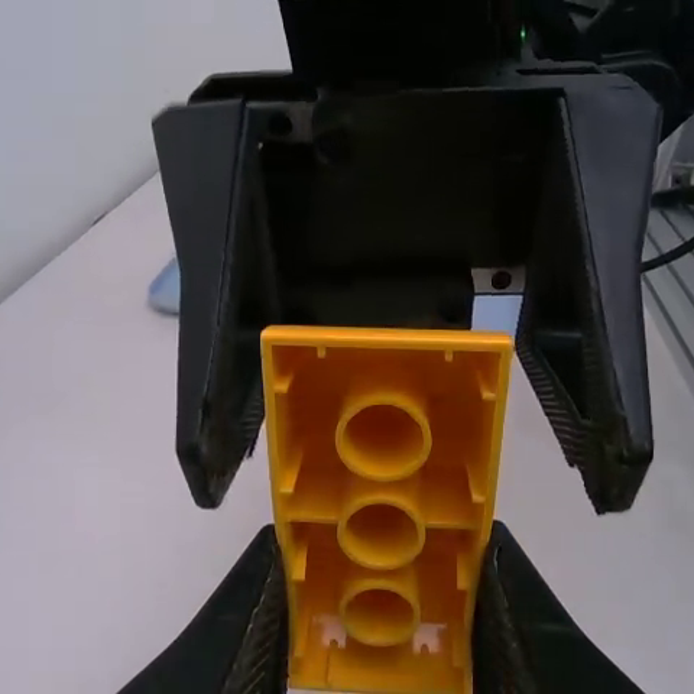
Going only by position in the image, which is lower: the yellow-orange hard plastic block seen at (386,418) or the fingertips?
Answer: The fingertips
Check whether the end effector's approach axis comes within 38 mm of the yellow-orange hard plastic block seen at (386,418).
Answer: Yes
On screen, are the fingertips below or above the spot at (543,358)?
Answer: Below
